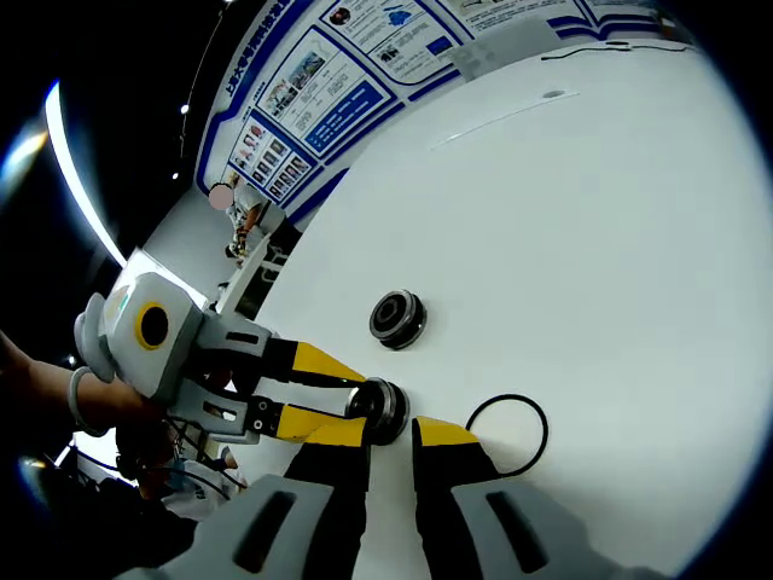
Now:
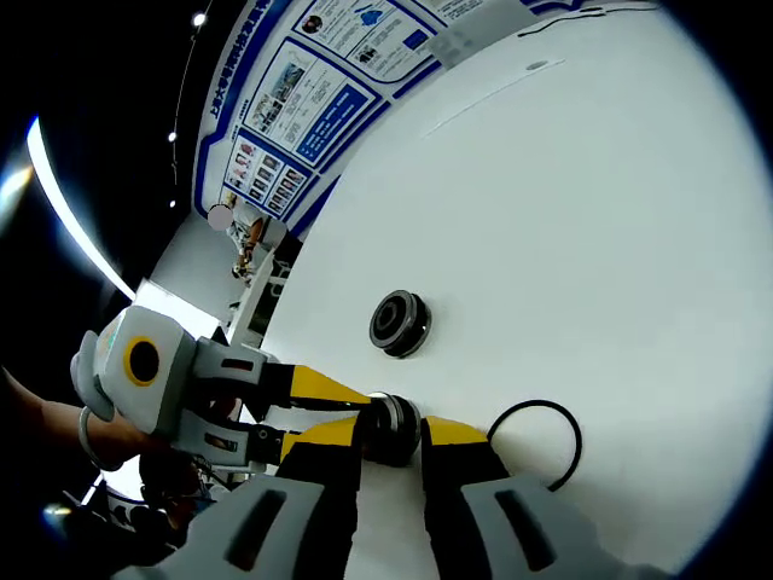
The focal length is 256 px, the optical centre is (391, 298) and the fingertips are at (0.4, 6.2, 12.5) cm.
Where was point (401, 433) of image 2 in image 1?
[392, 415]
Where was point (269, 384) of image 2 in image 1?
[272, 358]
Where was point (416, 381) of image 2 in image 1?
[409, 370]
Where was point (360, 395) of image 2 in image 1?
[357, 374]
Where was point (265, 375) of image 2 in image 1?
[268, 349]
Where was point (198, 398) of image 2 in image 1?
[199, 367]
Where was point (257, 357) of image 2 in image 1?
[262, 331]
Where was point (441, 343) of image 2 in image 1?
[434, 339]
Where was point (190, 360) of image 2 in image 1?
[195, 330]
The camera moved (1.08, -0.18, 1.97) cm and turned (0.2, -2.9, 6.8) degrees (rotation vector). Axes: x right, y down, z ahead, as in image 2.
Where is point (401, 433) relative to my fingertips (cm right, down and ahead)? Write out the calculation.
Same point in image 1: (392, 415)
Lens distortion: small
Corrected for the turn = (392, 415) rotated by (-0.2, 2.9, -6.8) degrees = (419, 415)
Disparity in x = 419 − 401 = 18 px
Pixels from centre = 419 − 391 = 28 px
Depth = (focal length × move right − pixels from centre × move ahead) ÷ disparity = (256 × 1.08 − 28 × 1.97) ÷ 18 = (276.48 − 55.16) ÷ 18 = 221.32 ÷ 18 = 12.3 cm
Right of the camera ≈ 0.6 cm
Down from the camera ≈ 7.2 cm
Offset = (right, down, depth) − fingertips = (0.6, 7.2, 12.3) − (0.4, 6.2, 12.5) = (0.2, 1.0, -0.2) cm
Between the fingers? yes
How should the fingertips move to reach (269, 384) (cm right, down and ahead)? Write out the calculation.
Same point in image 1: (272, 358)
Lens distortion: too large to triangulate
Estimated depth ≈ 13.3 cm
Right of the camera ≈ -7.2 cm
Down from the camera ≈ 5.1 cm
Offset = (right, down, depth) − fingertips = (-7.2, 5.1, 13.3) − (0.4, 6.2, 12.5) = (-7.6, -1.1, 0.8) cm
Between the fingers? no
